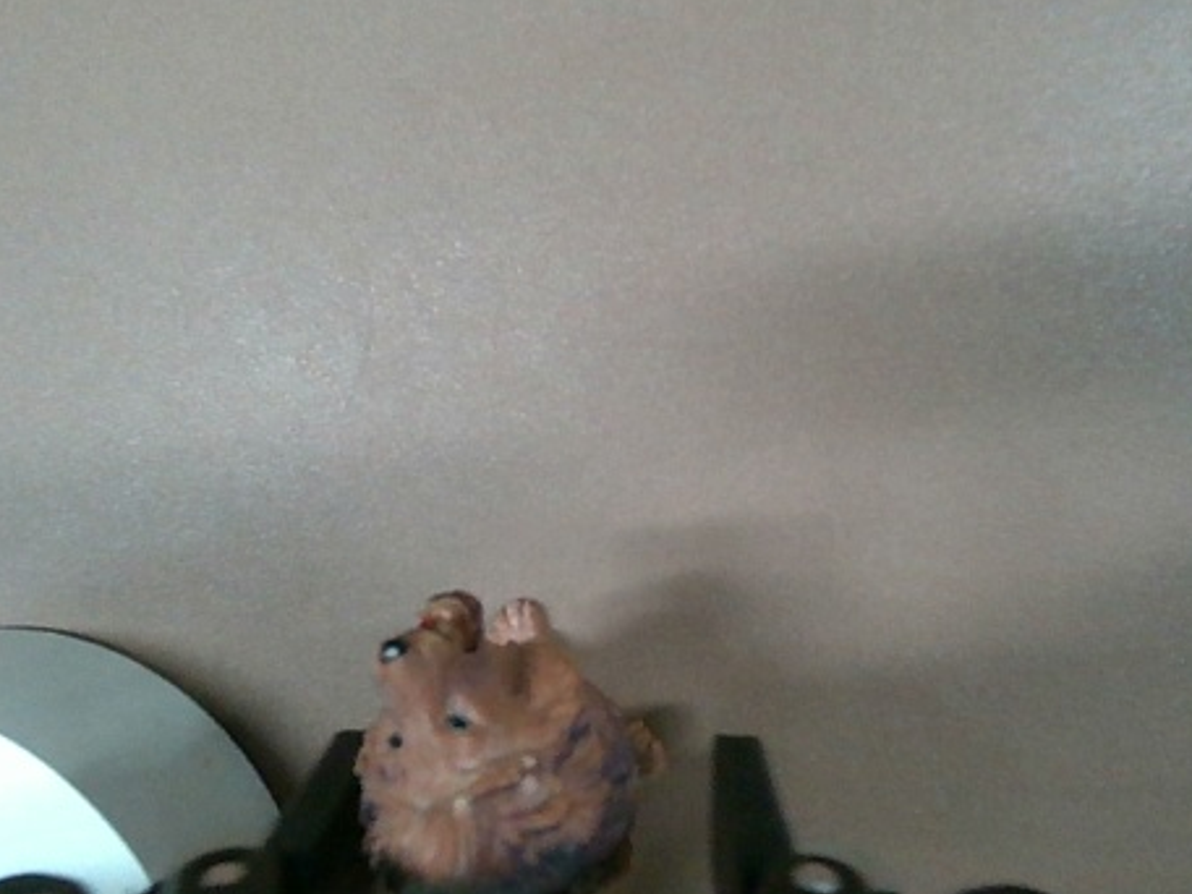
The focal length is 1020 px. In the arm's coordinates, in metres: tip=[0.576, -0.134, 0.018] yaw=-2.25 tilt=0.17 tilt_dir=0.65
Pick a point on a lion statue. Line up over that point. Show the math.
Lion statue: at (500, 801)
Going straight down, the gripper lands at: (545, 828)
Error right in the picture ≈ 0.007 m, ignoring height (the point only appears left of the landing spot because of the viewpoint)
Error up in the picture ≈ 0.025 m
Picture right, in the arm's axes = (cos(yaw), sin(yaw)) = (cos(-2.25), sin(-2.25)) = (-0.628, -0.778)
Picture up, in the arm's axes = (-sin(yaw), cos(yaw)) = (0.778, -0.628)
Move = error right × picture right + error up × picture up = 0.007 × (-0.628, -0.778) + 0.025 × (0.778, -0.628) = (0.015, -0.021) m
Goal = tip + move = (0.576, -0.134) + (0.015, -0.021) = (0.591, -0.155) m
Length of the move = √(0.015² + (-0.021)²) = 0.026 m
Lined up before the move (within 0.02 m)? 0.026 ≥ 0.02, so no
